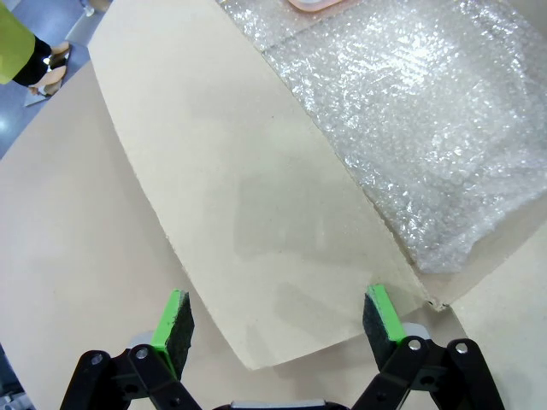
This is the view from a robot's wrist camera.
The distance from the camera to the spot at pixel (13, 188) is 27.4 centimeters.
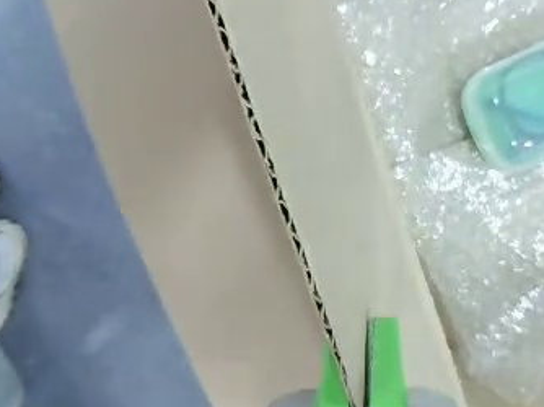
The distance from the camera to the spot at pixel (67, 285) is 116.3 centimeters.
